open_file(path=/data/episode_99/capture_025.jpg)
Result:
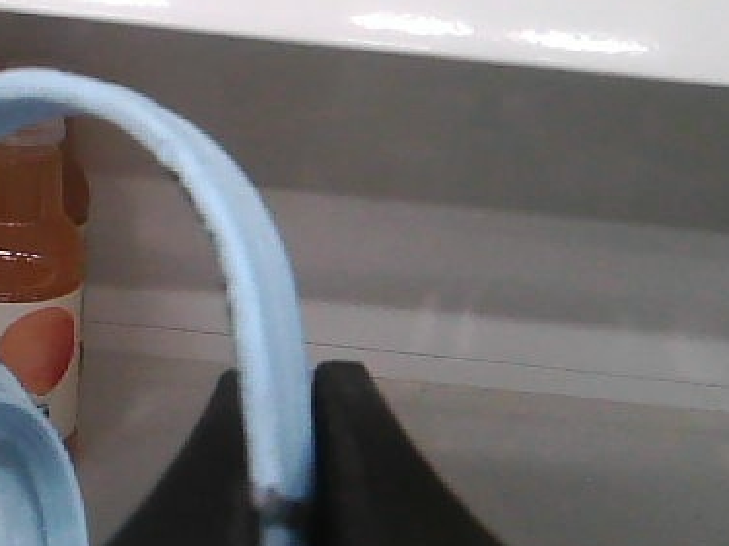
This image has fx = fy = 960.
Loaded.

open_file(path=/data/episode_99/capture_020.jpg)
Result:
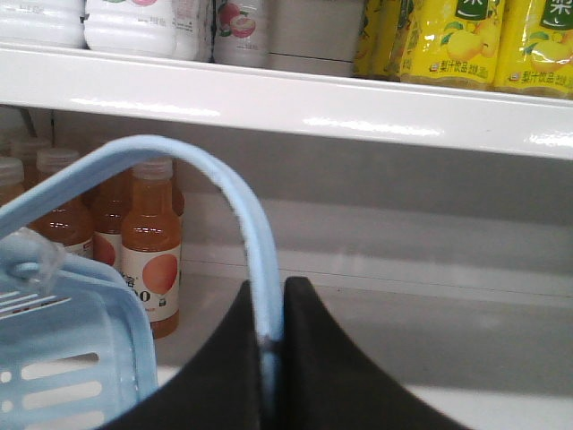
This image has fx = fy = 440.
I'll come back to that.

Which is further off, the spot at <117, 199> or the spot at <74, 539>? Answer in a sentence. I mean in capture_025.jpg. Comparing the spot at <74, 539> and the spot at <117, 199>, the more distant object is the spot at <117, 199>.
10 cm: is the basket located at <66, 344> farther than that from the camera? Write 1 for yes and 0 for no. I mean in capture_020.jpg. 1
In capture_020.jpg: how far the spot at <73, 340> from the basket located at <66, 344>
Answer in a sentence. The straight-line distance between the spot at <73, 340> and the basket located at <66, 344> is 0.5 cm.
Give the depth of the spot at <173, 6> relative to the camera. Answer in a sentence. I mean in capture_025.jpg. Looking through the camera, the spot at <173, 6> is about 22.9 cm away.
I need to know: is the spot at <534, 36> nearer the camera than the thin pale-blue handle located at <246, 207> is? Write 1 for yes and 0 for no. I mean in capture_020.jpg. 0
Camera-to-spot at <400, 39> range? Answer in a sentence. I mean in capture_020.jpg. The distance from the camera to the spot at <400, 39> is 39.0 cm.
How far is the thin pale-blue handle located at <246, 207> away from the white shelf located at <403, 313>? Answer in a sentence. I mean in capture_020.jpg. The actual distance between the thin pale-blue handle located at <246, 207> and the white shelf located at <403, 313> is close to 54.5 cm.
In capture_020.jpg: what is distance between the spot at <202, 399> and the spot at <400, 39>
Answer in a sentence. The spot at <202, 399> and the spot at <400, 39> are 38.2 cm apart.
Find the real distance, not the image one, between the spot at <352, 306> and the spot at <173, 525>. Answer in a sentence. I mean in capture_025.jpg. The distance from the spot at <352, 306> to the spot at <173, 525> is 57.8 cm.
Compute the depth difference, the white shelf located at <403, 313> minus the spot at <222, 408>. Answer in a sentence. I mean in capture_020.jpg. Along the optical axis, the white shelf located at <403, 313> is offset behind the spot at <222, 408> by 53.7 cm.
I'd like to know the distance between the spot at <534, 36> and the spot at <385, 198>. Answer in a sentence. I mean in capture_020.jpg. The vector from the spot at <534, 36> to the spot at <385, 198> has a length of 33.6 cm.
